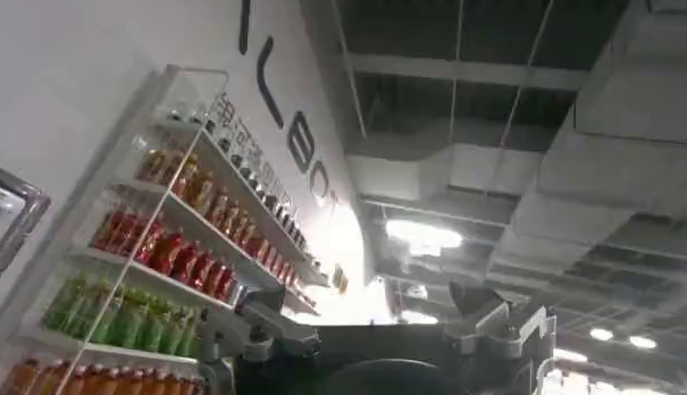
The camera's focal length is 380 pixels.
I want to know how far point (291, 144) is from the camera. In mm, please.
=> 3499 mm
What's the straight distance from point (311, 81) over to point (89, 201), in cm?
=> 249.0 cm
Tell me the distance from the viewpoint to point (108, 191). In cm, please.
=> 162.3 cm
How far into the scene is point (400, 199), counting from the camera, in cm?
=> 581.1 cm
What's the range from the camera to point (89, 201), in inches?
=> 61.0 in
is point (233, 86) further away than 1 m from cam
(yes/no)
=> Yes
